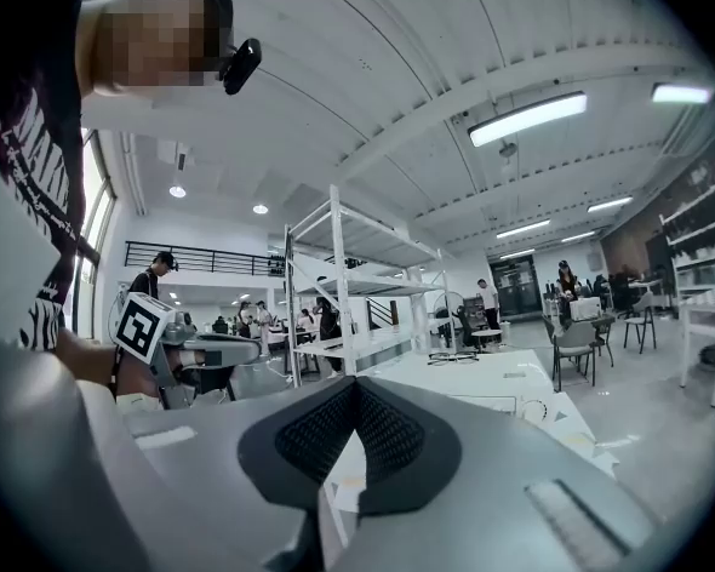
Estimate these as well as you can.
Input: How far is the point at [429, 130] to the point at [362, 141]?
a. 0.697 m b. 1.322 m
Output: a
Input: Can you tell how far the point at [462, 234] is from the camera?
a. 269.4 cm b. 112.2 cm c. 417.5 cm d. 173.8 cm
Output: c
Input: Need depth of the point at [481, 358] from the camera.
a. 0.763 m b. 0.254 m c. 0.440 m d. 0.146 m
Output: c
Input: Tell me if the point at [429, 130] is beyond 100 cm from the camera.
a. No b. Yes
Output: b
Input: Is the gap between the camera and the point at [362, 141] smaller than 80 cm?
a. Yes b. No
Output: b
